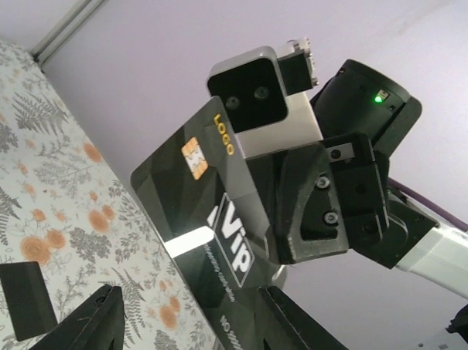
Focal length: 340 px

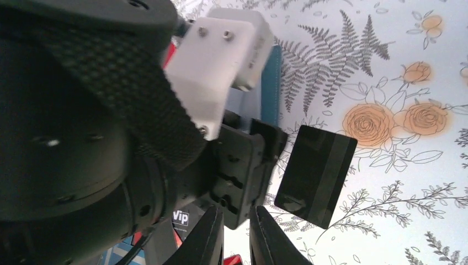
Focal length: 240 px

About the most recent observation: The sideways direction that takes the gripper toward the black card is right.
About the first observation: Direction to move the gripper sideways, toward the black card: left.
